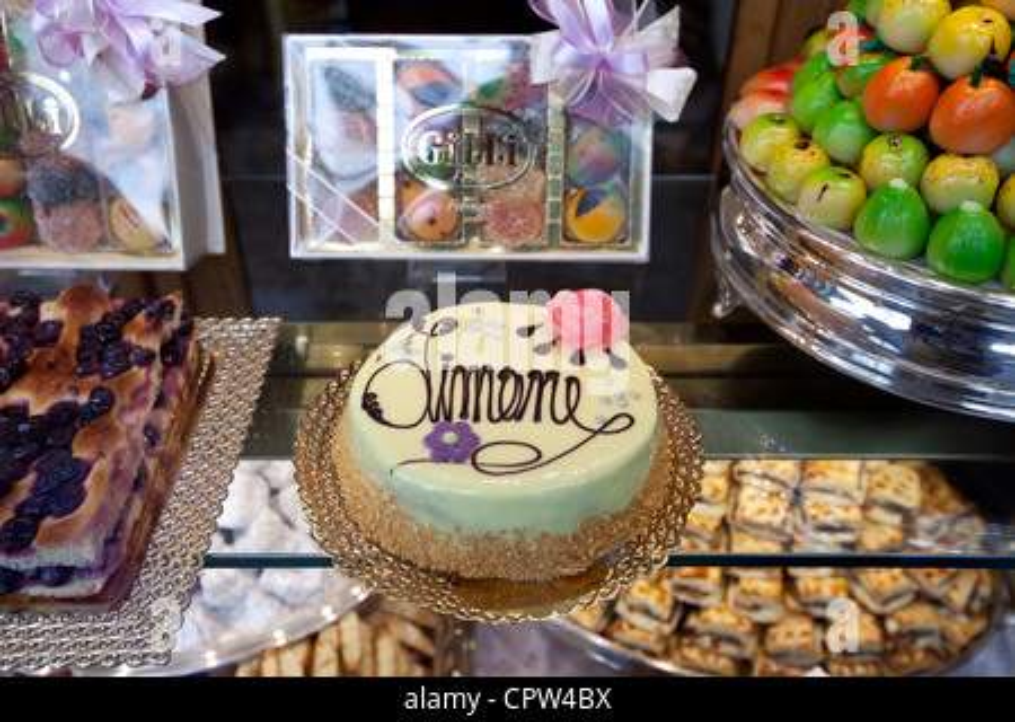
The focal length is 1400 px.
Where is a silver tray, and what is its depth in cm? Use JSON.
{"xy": [251, 639], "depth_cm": 104.1}
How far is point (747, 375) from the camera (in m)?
0.968
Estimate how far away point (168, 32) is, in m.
0.953
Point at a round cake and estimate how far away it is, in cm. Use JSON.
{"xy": [504, 438], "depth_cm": 81.9}
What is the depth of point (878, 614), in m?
1.031
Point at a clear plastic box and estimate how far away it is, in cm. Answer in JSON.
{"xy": [452, 154], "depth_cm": 99.2}
